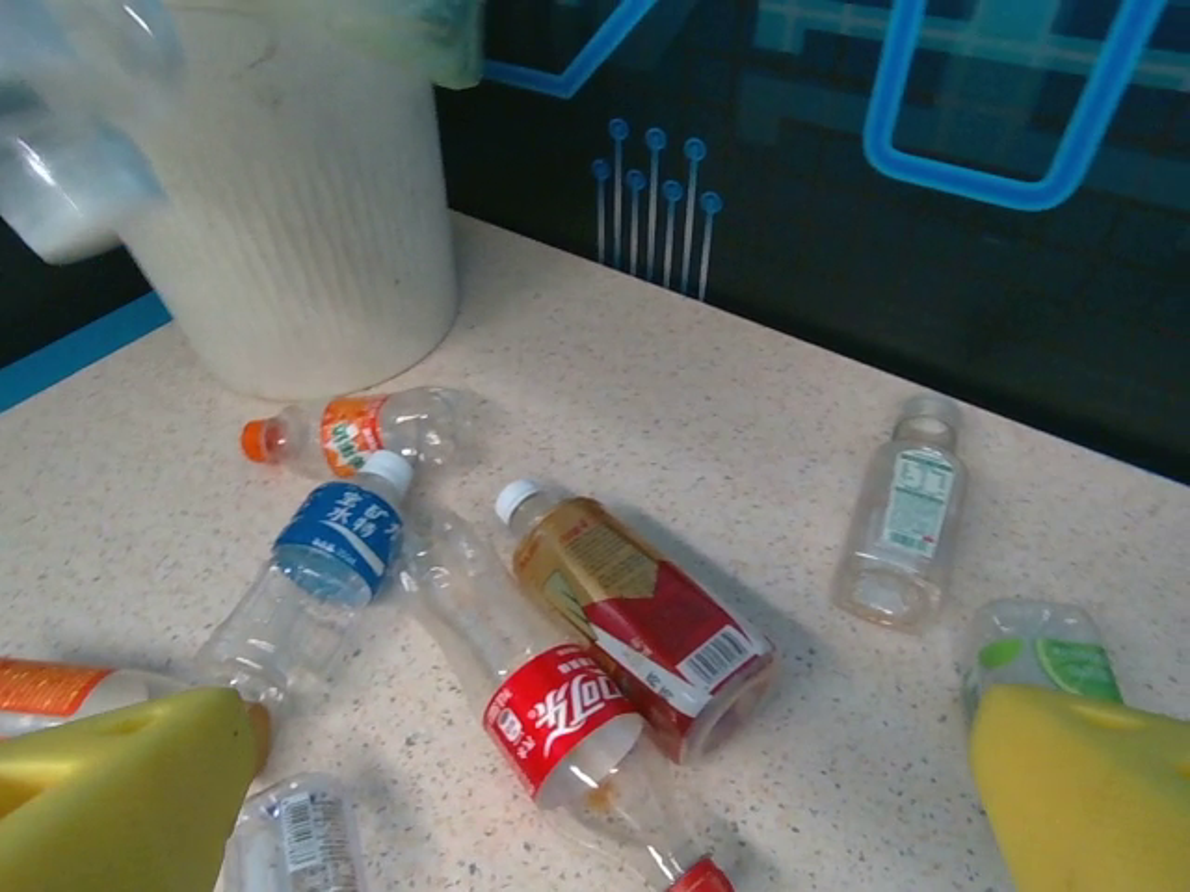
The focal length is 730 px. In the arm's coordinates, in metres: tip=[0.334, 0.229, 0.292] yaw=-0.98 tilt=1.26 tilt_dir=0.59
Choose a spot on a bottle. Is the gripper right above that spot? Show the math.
Bottle: pixel (899, 558)
Where the gripper would land: below the image
Error right in the image: about 0.149 m
Error up in the image: about 0.189 m
Image right, in the arm's axes = (cos(yaw), sin(yaw)) = (cos(-0.98), sin(-0.98)) = (0.557, -0.830)
Image up, in the arm's axes = (-sin(yaw), cos(yaw)) = (0.830, 0.557)
Move = error right * image right + error up * image up = 0.149 * (0.557, -0.830) + 0.189 * (0.830, 0.557) = (0.240, -0.018) m
New position = tip + move = (0.334, 0.229) + (0.240, -0.018) = (0.574, 0.211) m
Length of the move = sqrt(0.240^2 + (-0.018)^2) = 0.241 m
Lined up (within 0.02 m)? 0.241 >= 0.02, so no
